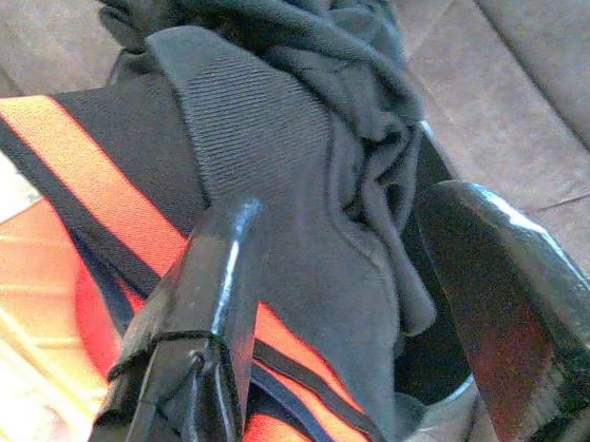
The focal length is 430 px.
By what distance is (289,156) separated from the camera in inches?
5.73

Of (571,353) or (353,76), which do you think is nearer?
(571,353)

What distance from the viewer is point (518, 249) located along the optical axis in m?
0.070

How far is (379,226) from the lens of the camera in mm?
200

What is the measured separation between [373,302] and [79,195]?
127 mm

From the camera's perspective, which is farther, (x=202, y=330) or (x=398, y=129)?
(x=398, y=129)

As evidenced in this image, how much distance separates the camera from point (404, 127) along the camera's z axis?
203 millimetres

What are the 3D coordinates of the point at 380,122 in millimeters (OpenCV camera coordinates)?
(37, -42, 184)

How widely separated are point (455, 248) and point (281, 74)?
9.0cm

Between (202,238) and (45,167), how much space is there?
61mm

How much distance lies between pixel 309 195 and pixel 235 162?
41 millimetres

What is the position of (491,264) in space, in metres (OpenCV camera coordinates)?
(0.034, 0.007, 0.075)

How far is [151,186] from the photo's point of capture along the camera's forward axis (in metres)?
0.117

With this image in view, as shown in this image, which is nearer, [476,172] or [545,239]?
[545,239]

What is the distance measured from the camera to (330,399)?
0.150m

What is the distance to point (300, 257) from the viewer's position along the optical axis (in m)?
0.158

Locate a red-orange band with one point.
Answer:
(140, 233)

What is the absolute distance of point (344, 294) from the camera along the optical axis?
0.573 feet
